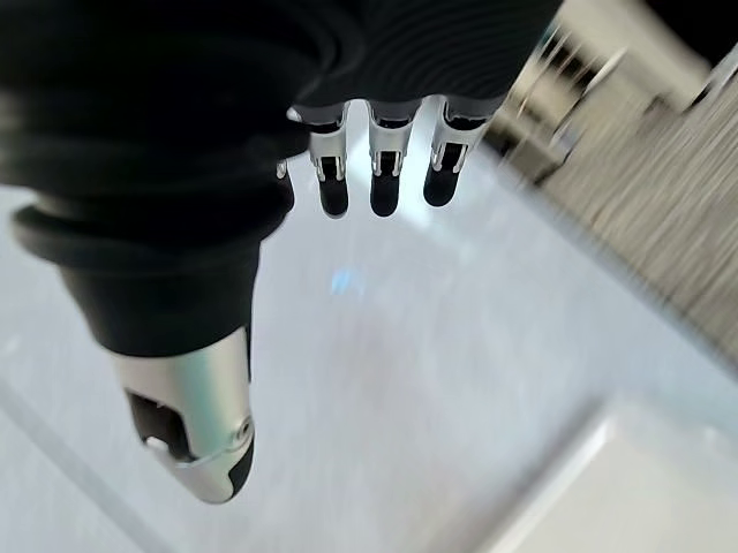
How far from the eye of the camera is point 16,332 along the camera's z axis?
0.477 meters

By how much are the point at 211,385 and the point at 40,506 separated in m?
0.606

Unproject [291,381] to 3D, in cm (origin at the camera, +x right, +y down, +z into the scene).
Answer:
(-7.3, 10.9, 44.2)

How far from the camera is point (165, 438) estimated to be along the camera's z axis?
0.071 m

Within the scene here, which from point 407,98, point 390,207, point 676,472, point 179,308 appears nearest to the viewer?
point 179,308

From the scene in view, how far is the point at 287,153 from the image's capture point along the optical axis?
0.202 feet

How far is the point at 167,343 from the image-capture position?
6.2 centimetres

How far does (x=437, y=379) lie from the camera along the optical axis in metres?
0.428

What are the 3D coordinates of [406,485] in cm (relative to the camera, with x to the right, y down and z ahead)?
(6.5, 22.7, 42.7)

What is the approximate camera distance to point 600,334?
40.9 centimetres

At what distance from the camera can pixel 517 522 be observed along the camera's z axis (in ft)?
1.340

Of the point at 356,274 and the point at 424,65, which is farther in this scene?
the point at 356,274

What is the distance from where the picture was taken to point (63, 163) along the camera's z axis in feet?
0.150

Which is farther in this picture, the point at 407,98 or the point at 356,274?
the point at 356,274

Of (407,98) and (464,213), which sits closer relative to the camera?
(407,98)

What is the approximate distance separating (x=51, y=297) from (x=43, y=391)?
0.399ft

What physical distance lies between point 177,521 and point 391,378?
12.57 inches

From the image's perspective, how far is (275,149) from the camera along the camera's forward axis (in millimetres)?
58

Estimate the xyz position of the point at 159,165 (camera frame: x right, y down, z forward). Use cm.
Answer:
(-2.5, -1.7, 4.8)

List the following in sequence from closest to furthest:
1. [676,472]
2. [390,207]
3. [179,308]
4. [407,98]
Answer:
1. [179,308]
2. [407,98]
3. [390,207]
4. [676,472]

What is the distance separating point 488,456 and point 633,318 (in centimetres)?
22.5

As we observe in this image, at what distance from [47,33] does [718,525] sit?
62.0cm

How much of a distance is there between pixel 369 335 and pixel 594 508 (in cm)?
31.0
